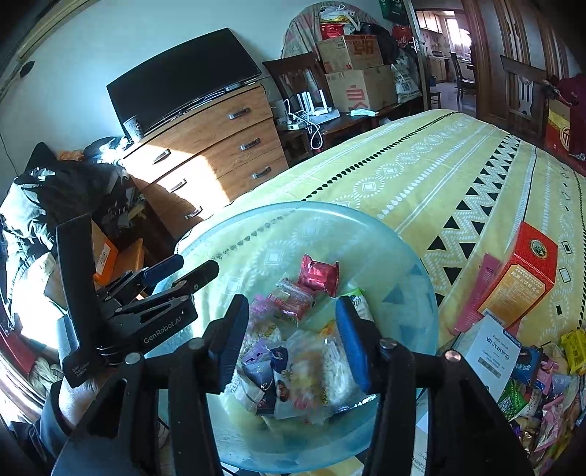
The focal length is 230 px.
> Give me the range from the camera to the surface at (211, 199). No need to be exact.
The depth is 110 cm.
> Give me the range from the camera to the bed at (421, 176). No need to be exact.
The depth is 49 cm.
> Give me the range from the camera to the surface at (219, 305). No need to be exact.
The depth is 37 cm.
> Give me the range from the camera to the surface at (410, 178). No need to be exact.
The depth is 50 cm.
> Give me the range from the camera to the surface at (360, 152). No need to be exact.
The depth is 63 cm.
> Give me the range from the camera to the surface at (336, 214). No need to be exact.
The depth is 31 cm.
